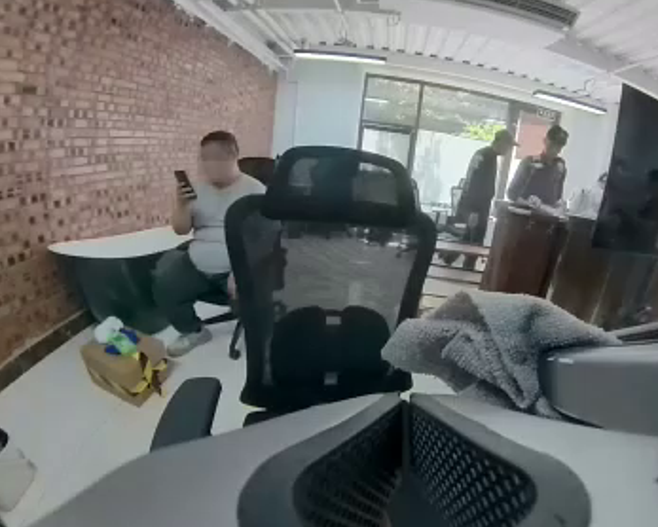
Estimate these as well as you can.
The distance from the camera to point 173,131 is 2326 millimeters.
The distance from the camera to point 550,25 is 1266 millimeters.
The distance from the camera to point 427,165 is 3883 millimeters.
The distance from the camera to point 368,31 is 2772 millimeters.
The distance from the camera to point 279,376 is 706 millimeters.
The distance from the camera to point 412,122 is 3734 millimeters.
